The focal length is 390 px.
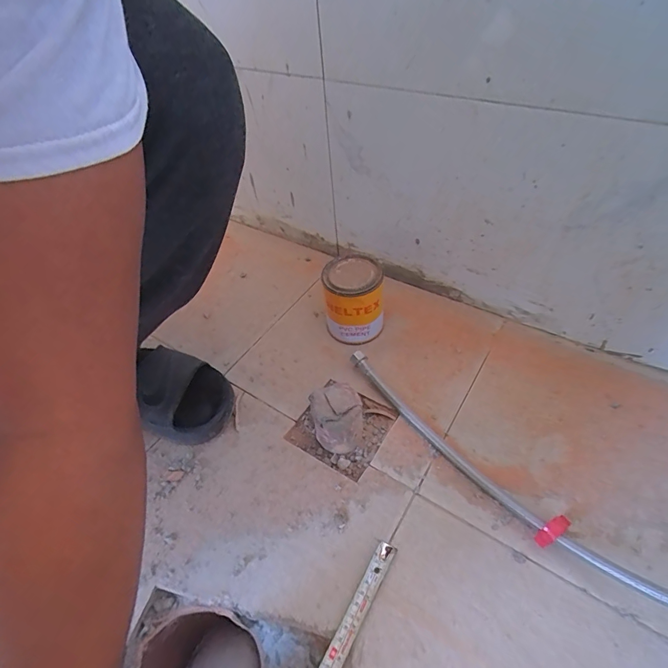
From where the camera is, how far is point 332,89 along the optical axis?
0.529 metres

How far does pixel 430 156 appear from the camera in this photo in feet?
1.642

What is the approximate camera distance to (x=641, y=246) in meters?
0.418

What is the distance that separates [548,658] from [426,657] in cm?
10.0

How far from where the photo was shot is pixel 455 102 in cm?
43.7

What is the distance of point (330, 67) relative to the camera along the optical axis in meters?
0.512

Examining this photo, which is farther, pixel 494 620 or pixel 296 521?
pixel 296 521

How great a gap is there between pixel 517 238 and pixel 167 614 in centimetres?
56.3

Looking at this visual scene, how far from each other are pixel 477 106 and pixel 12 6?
1.377 feet

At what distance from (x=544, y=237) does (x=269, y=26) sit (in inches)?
17.82

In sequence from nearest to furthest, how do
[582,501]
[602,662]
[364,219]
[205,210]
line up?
[205,210] → [602,662] → [582,501] → [364,219]

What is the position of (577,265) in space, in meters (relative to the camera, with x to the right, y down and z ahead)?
(0.290, -0.082, 0.467)

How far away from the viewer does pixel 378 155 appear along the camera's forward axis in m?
0.548

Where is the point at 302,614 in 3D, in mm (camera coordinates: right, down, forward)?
(-29, 257, 360)

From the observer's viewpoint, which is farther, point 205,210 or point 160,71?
point 205,210

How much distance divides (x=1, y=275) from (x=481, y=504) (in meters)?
0.434

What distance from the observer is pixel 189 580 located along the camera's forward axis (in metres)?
0.384

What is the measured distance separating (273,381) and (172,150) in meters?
0.355

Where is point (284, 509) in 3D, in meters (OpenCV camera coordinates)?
(-0.054, 0.189, 0.423)

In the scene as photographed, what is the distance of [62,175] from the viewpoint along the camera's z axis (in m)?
0.157

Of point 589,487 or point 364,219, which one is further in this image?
point 364,219

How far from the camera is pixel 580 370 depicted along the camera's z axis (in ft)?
1.687

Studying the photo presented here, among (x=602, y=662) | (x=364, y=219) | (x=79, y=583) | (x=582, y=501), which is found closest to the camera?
(x=79, y=583)
